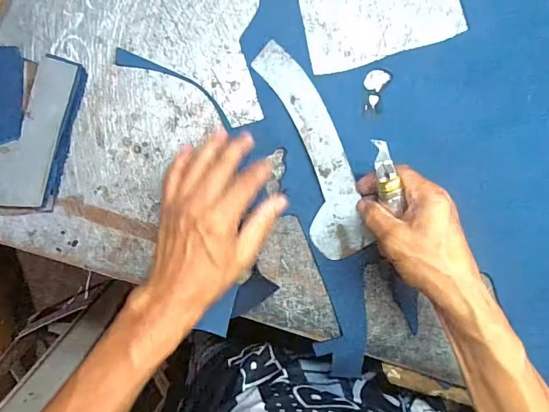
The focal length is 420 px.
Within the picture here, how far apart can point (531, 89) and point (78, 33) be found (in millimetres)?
441

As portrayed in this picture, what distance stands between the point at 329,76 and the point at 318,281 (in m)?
0.201

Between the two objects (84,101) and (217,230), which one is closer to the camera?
(217,230)

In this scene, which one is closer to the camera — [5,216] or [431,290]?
[431,290]

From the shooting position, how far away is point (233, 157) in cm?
36.1

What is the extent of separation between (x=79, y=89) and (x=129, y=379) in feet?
0.861

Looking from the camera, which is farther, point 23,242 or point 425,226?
point 23,242

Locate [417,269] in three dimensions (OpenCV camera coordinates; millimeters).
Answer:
(113, 50, 330)

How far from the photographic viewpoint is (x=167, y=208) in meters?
0.350

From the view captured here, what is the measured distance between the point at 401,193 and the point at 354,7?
18.6 cm

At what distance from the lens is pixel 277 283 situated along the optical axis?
41.8cm

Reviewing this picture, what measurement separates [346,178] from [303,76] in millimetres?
104

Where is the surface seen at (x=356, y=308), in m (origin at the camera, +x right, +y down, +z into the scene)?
(0.082, 0.102, 0.418)

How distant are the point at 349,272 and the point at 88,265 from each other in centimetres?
25.8

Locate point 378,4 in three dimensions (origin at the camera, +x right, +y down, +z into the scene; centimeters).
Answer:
(9.9, -19.3, 40.0)

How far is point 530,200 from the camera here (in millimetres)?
425

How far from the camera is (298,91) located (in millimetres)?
393

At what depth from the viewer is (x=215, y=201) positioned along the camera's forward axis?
0.332m

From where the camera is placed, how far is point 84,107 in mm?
399

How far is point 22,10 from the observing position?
0.383 meters

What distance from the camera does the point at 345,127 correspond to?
400 mm
